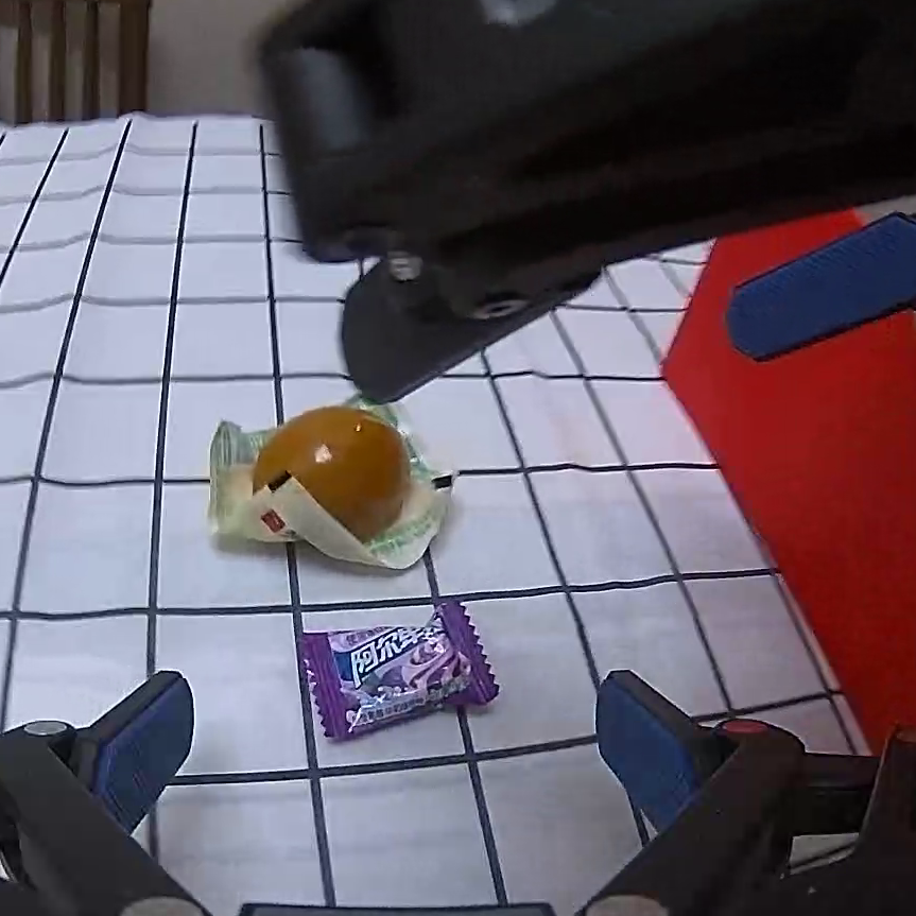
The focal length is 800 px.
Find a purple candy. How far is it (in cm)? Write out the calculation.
Pixel: (399, 680)
Opposite edges: (311, 690), (481, 646)
Span in pixels = sqrt((481 - 311)^2 + (690 - 646)^2) = 176 px
True span ≈ 4.3 cm
Depth = focal length * true span / span in pixels = 800 * 4.3 / 176 = 19.5 cm
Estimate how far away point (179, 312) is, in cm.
28.0
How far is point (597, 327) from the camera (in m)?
0.309
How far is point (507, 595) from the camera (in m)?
0.214
